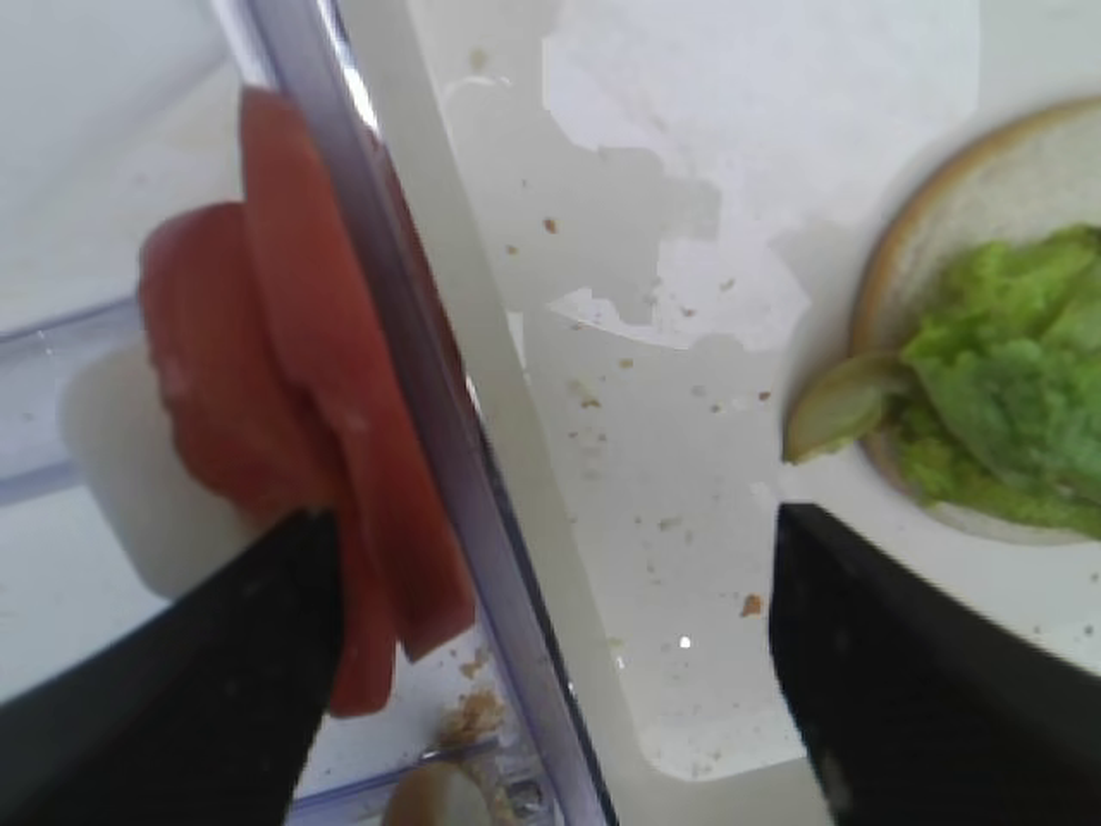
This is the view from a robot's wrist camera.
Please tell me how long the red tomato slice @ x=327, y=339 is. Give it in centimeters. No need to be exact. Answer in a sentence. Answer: My estimate is 8cm.
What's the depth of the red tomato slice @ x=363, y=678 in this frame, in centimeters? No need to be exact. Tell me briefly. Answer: Close to 14cm.
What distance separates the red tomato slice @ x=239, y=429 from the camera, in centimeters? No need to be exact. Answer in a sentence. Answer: The camera is 11cm from the red tomato slice @ x=239, y=429.
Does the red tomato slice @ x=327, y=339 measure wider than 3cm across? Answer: Nope
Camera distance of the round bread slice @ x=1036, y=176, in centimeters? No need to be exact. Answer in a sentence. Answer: It's about 16cm away.
